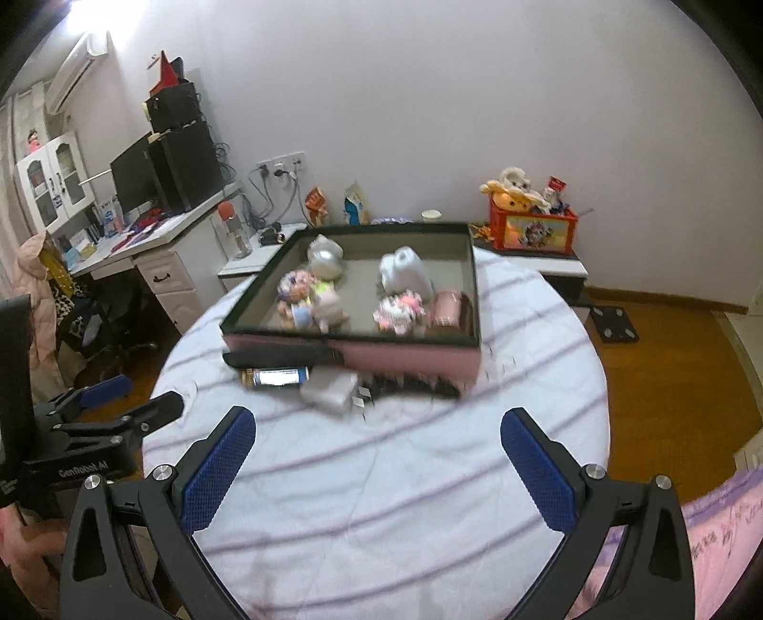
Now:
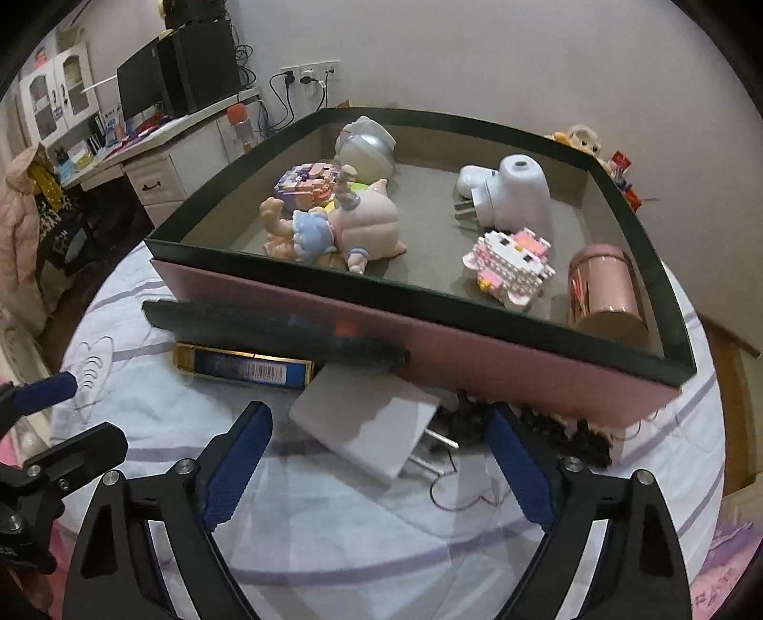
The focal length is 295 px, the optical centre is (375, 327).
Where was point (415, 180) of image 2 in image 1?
[356, 269]
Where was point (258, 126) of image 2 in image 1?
[244, 217]
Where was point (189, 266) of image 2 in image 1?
[242, 337]
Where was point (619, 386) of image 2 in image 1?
[436, 354]
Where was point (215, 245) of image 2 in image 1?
[251, 326]
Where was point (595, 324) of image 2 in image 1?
[437, 332]
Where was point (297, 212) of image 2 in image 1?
[293, 305]
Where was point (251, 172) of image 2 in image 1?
[263, 283]
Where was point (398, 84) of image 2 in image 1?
[355, 166]
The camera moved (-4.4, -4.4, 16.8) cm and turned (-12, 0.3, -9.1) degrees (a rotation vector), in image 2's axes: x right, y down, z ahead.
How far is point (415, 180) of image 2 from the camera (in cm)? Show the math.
Same point in image 1: (356, 269)
Lens distortion: too large to triangulate
Depth by eye ≈ 23.4 cm
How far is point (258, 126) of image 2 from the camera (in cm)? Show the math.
Same point in image 1: (244, 217)
Lens distortion: too large to triangulate
Depth by eye ≈ 94.0 cm
